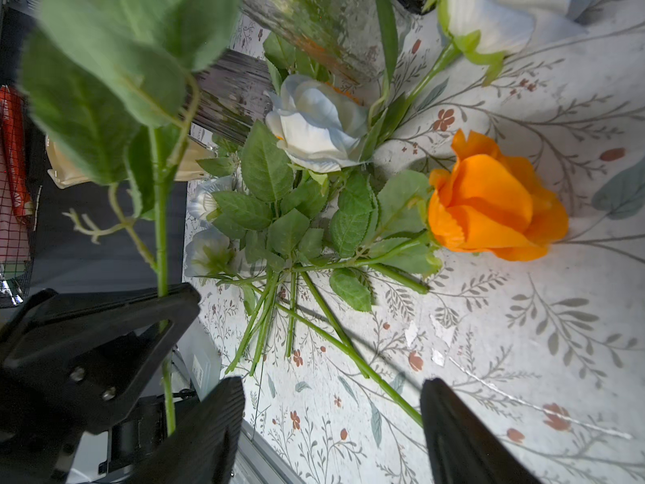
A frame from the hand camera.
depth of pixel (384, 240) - 20.3 centimeters
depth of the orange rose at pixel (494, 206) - 12.2 centimeters
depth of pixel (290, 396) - 32.0 centimeters
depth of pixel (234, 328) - 45.3 centimeters
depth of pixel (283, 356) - 33.5 centimeters
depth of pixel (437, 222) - 14.1 centimeters
